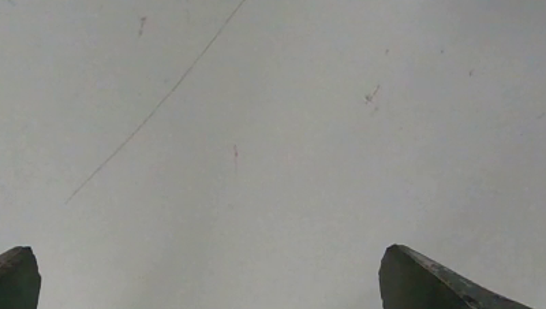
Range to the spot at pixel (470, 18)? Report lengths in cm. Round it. 24 centimeters
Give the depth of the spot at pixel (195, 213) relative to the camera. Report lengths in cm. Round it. 27 centimeters
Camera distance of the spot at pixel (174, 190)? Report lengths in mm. 270 millimeters
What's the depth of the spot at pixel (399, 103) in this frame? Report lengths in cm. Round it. 25 centimeters
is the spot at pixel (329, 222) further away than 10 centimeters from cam yes
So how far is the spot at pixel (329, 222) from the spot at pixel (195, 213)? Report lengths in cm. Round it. 6 centimeters
